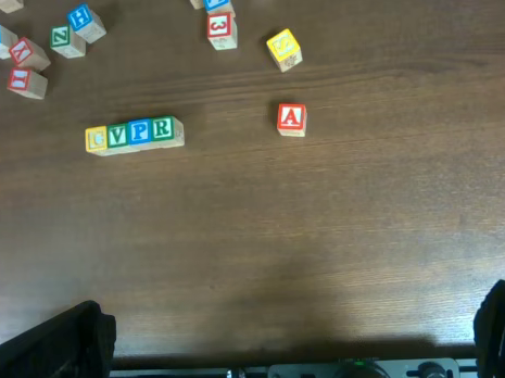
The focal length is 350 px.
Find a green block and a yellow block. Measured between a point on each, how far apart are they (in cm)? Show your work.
Green block: at (118, 134), depth ≈ 44.0 cm
Yellow block: at (282, 45), depth ≈ 41.6 cm
Offset across the image ≈ 22.9 cm
Depth offset = 44.0 - 41.6 = 2.4 cm
Distance = sqrt(offset across the image^2 + depth offset^2) = sqrt(22.9^2 + 2.4^2) = 23.0 cm
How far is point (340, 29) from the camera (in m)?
0.439
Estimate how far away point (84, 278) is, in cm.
46.2
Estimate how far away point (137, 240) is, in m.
0.455
